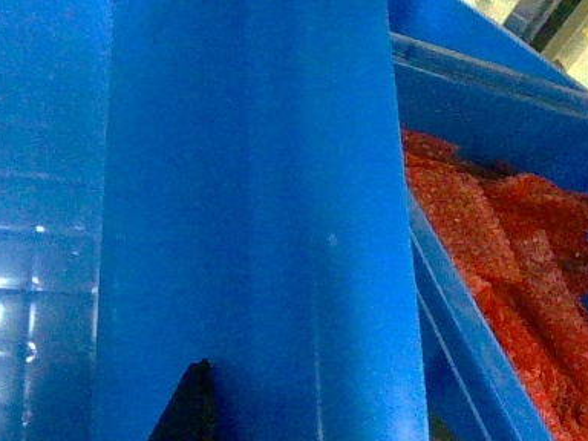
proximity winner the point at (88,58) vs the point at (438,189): point at (88,58)
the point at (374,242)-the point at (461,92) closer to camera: point at (374,242)
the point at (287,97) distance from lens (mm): 85
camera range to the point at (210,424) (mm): 80
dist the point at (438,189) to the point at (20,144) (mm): 376
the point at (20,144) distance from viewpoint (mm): 219
